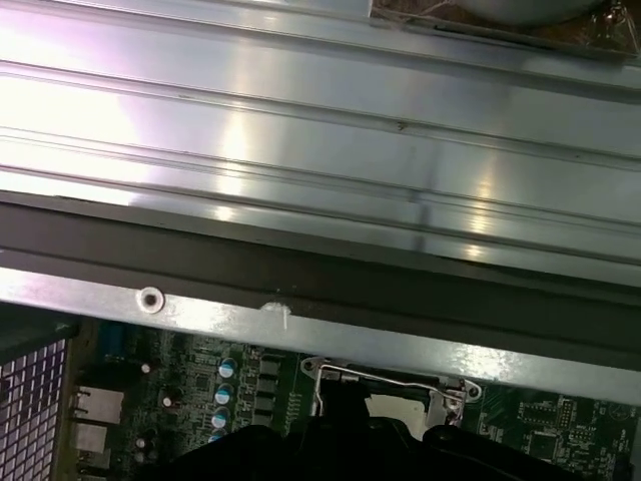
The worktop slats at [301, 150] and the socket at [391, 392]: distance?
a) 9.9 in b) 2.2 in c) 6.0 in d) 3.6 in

c

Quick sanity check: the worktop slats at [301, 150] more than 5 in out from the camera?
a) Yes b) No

a

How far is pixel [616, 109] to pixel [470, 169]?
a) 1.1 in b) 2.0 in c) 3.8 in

c

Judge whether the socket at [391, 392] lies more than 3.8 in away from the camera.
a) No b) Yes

b

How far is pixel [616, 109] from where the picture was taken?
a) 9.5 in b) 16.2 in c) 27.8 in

a

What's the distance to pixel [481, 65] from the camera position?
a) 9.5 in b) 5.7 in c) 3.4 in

a

